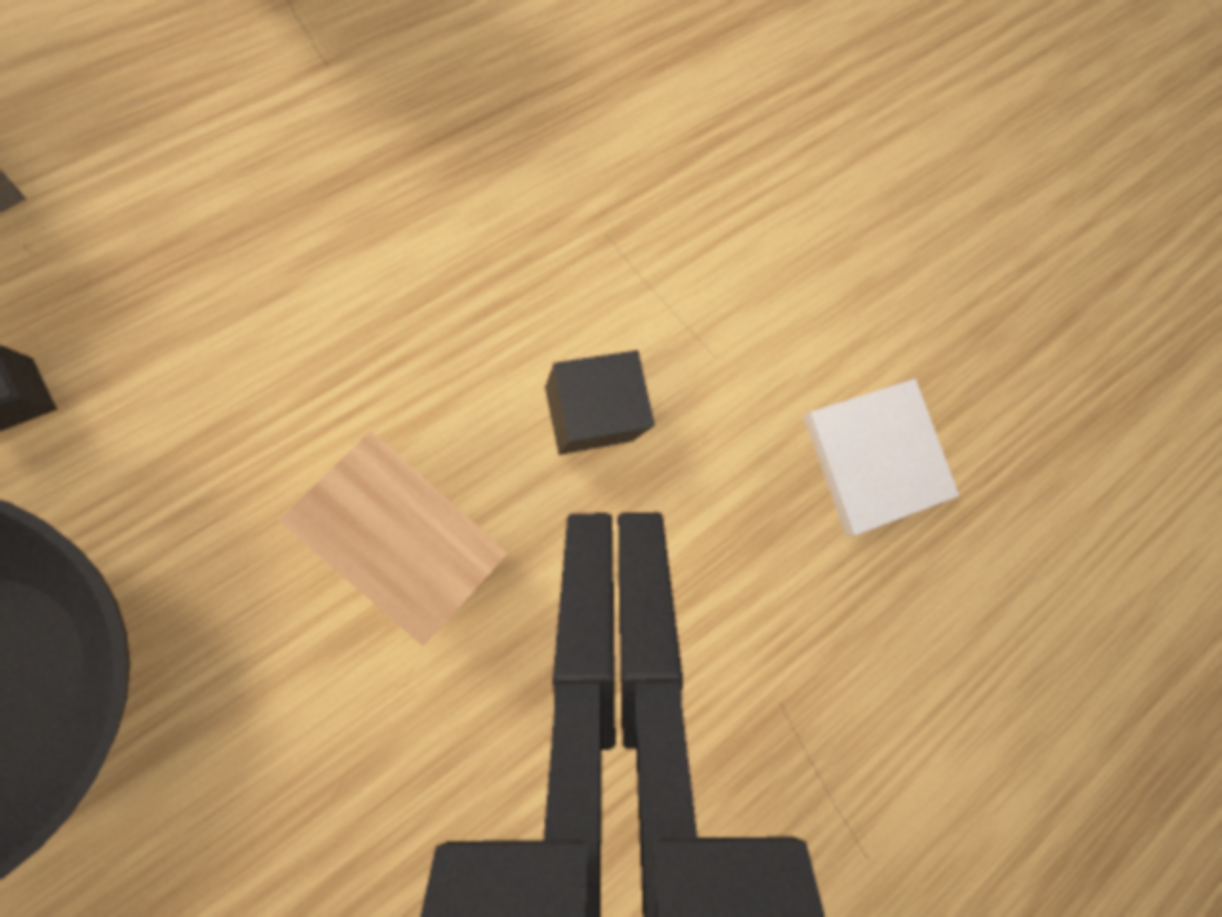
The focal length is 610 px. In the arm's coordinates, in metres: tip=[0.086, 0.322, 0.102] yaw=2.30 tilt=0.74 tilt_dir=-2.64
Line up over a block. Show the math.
Block: pixel (598, 402)
Going straight down, the gripper lands at: (563, 546)
Error right in the image ≈ 0.007 m
Error up in the image ≈ 0.044 m
Image right, in the arm's axes = (cos(yaw), sin(yaw)) = (cos(2.30), sin(2.30)) = (-0.666, 0.746)
Image up, in the arm's axes = (-sin(yaw), cos(yaw)) = (-0.746, -0.666)
Move = error right · image right + error up · image up = 0.007 · (-0.666, 0.746) + 0.044 · (-0.746, -0.666) = (-0.037, -0.024) m
Goal = tip + move = (0.086, 0.322) + (-0.037, -0.024) = (0.049, 0.298) m
Length of the move = √((-0.037)² + (-0.024)²) = 0.044 m
Lined up before the move (within 0.02 m)? 0.044 ≥ 0.02, so no
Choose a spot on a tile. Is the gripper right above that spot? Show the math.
Tile: pixel (881, 457)
Going straight down, the gripper lands at: (563, 546)
Error right in the image ≈ 0.121 m
Error up in the image ≈ 0.032 m
Image right, in the arm's axes = (cos(yaw), sin(yaw)) = (cos(2.30), sin(2.30)) = (-0.666, 0.746)
Image up, in the arm's axes = (-sin(yaw), cos(yaw)) = (-0.746, -0.666)
Move = error right · image right + error up · image up = 0.121 · (-0.666, 0.746) + 0.032 · (-0.746, -0.666) = (-0.104, 0.069) m
Goal = tip + move = (0.086, 0.322) + (-0.104, 0.069) = (-0.018, 0.391) m
Length of the move = √((-0.104)² + 0.069²) = 0.125 m
Lined up (within 0.02 m)? 0.125 ≥ 0.02, so no
